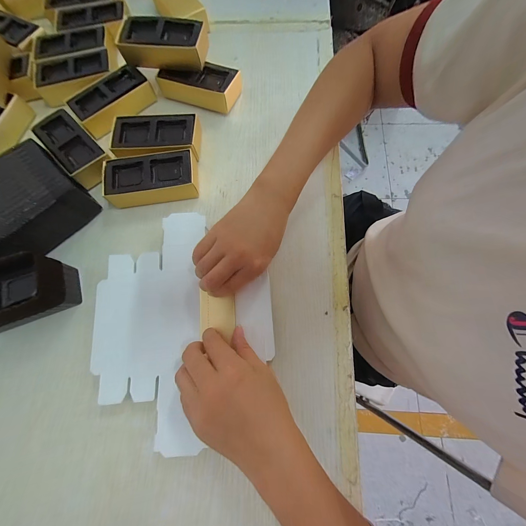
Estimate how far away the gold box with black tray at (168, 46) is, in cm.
33.0
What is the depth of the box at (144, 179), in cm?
30.7
